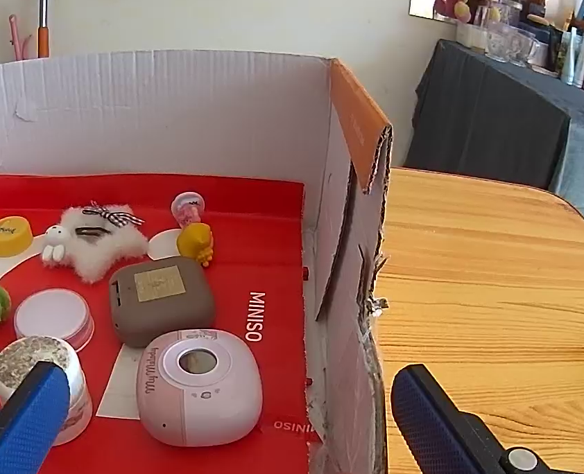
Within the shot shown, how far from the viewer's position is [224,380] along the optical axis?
0.457 ft

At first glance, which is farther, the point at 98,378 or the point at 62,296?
the point at 62,296

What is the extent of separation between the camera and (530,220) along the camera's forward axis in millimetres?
339

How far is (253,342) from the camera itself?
0.626 ft

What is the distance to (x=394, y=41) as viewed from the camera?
1132mm

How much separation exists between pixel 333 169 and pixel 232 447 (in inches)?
5.73

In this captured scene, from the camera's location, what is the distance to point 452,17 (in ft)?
3.534

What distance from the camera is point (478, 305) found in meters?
0.240

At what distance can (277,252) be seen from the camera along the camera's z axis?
24.8 centimetres

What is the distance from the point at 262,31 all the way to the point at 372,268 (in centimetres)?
114.5

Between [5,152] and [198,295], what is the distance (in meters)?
0.187

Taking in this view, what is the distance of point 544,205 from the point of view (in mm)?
370

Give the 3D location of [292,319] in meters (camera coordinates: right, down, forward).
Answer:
(0.001, 0.040, 0.207)

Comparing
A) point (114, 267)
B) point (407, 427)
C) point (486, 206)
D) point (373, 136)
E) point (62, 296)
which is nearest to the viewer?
point (407, 427)

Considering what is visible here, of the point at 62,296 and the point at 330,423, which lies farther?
the point at 62,296

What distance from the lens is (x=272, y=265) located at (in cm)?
23.8

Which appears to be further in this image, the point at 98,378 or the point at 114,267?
the point at 114,267

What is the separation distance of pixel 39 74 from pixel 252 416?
0.774 ft

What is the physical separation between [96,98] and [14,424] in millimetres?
218

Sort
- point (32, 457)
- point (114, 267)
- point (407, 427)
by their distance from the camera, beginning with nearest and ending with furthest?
point (32, 457), point (407, 427), point (114, 267)

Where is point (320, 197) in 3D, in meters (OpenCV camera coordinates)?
(0.018, -0.024, 0.265)

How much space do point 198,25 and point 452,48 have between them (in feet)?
2.296

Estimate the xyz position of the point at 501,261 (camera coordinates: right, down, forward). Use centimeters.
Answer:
(15.2, 1.6, 28.2)
